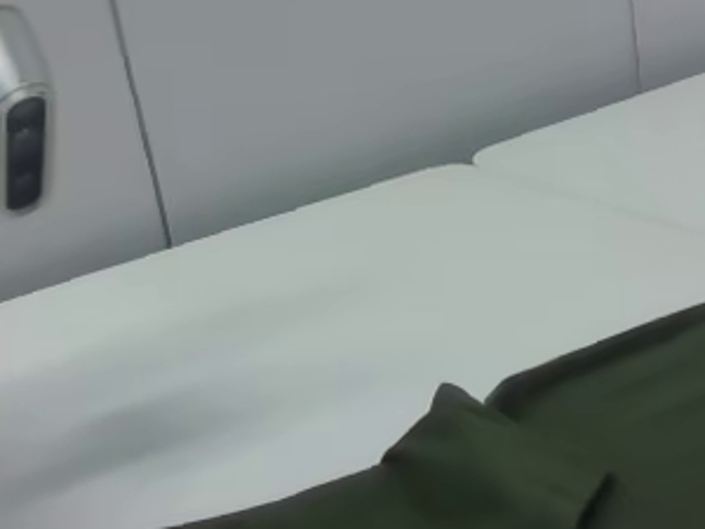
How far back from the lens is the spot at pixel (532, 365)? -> 0.659 m
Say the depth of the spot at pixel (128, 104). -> 0.950 m
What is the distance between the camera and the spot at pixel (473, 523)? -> 0.523 m
